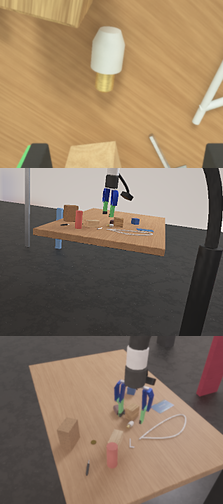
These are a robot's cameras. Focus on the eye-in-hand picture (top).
Give me the range from the camera to the hex key at (x=163, y=159). 18.9cm
In the actual world, the hex key at (x=163, y=159) is how far from the plug at (x=107, y=56)? 9.0cm
Checking: how far is point (x=1, y=64) from point (x=183, y=12)? 10.8cm
Report the point-to-point distance between point (x=194, y=35) and point (x=200, y=15). 1.1cm
please estimate depth for point (x=1, y=64) 16.7cm
how far away is the plug at (x=107, y=56) from the camera in this shot 14.2cm
Tell me how far into the scene point (x=183, y=12) sits, measured from the camera. 14.6cm
How far does point (x=200, y=15) lie from the point of view of this shot? 14.6cm
